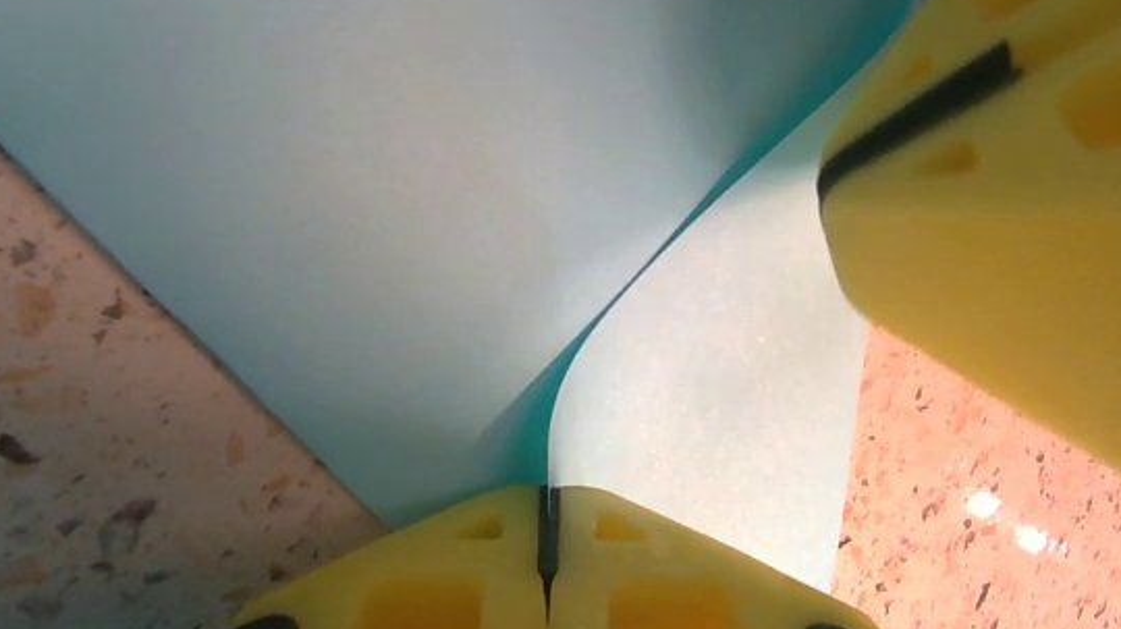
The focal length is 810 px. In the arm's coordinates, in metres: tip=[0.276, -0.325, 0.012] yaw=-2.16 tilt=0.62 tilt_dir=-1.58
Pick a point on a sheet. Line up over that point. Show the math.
Sheet: at (374, 69)
Where the gripper would land: (538, 519)
Offset right in the image ≈ -0.019 m
Offset up in the image ≈ 0.051 m
Image right, in the arm's axes = (cos(yaw), sin(yaw)) = (cos(-2.16), sin(-2.16)) = (-0.556, -0.831)
Image up, in the arm's axes = (-sin(yaw), cos(yaw)) = (0.831, -0.556)
Move = offset right * image right + offset up * image up = -0.019 * (-0.556, -0.831) + 0.051 * (0.831, -0.556) = (0.053, -0.013) m
Goal = tip + move = (0.276, -0.325) + (0.053, -0.013) = (0.329, -0.338) m
Distance to move = sqrt(0.053^2 + (-0.013)^2) = 0.055 m
Lined up before moving (within 0.02 m)? 0.055 >= 0.02, so no
